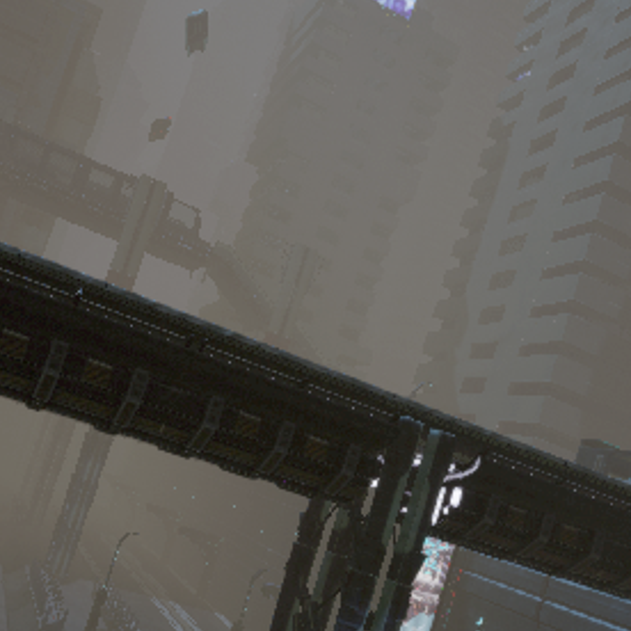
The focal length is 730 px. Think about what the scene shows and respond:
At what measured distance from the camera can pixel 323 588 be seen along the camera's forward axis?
15.6 metres

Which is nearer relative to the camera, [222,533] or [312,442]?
[312,442]

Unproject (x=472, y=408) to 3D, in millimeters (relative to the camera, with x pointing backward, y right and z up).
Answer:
(-59026, 11973, -7674)

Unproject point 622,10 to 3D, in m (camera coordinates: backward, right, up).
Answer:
(-62.95, 22.84, 22.60)

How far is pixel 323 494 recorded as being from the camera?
1307cm

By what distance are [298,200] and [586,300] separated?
35.0 meters

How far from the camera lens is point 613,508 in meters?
15.0

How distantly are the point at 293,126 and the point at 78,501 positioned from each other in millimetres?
48987

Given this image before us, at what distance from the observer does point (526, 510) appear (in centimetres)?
1446

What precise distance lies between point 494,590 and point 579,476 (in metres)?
15.9

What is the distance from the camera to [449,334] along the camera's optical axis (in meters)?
65.8

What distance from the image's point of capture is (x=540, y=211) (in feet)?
202

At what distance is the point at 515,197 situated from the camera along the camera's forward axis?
65366 mm

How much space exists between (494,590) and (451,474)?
17.1 meters

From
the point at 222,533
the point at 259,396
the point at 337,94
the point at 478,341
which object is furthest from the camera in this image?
the point at 337,94

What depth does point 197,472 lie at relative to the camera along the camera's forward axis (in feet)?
220

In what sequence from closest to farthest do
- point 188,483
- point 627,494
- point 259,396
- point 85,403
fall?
point 85,403
point 259,396
point 627,494
point 188,483

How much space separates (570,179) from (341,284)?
1104 inches

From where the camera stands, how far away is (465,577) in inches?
1206

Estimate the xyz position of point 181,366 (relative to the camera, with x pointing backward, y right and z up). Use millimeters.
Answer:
(-11583, -2190, -876)

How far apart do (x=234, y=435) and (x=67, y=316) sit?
346 cm

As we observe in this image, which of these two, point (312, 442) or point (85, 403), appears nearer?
point (85, 403)

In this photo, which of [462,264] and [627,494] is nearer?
[627,494]
